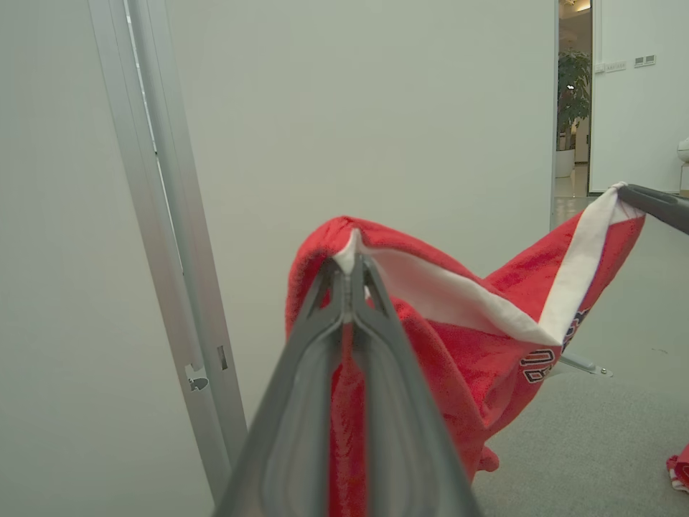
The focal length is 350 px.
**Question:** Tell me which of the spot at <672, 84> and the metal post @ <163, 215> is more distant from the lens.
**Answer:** the spot at <672, 84>

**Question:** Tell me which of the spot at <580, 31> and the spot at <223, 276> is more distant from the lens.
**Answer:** the spot at <580, 31>

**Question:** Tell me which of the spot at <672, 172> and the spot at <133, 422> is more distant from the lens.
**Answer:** the spot at <672, 172>

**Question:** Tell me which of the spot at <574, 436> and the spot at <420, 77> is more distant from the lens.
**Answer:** the spot at <420, 77>

